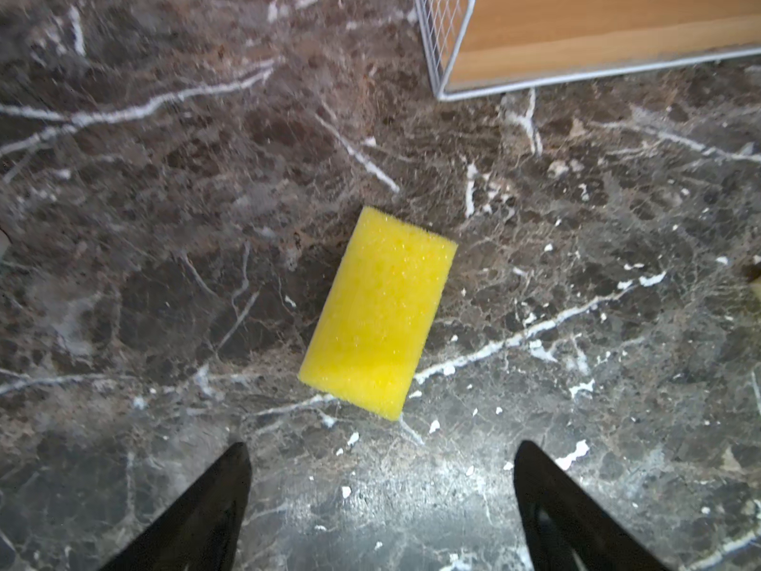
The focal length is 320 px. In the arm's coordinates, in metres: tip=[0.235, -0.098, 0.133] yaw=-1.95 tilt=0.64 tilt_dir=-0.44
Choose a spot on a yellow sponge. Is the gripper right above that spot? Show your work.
Yellow sponge: pixel (379, 314)
Spot straight below the gripper: (368, 395)
Error right in the picture ≈ 0.006 m
Error up in the picture ≈ 0.047 m
Picture right, in the arm's axes = (cos(yaw), sin(yaw)) = (cos(-1.95), sin(-1.95)) = (-0.370, -0.929)
Picture up, in the arm's axes = (-sin(yaw), cos(yaw)) = (0.929, -0.370)
Move = error right * picture right + error up * picture up = 0.006 * (-0.370, -0.929) + 0.047 * (0.929, -0.370) = (0.041, -0.023) m
Target = tip + move = (0.235, -0.098) + (0.041, -0.023) = (0.276, -0.121) m
Length of the move = sqrt(0.041^2 + (-0.023)^2) = 0.047 m
Lined up (within 0.02 m)? 0.047 >= 0.02, so no
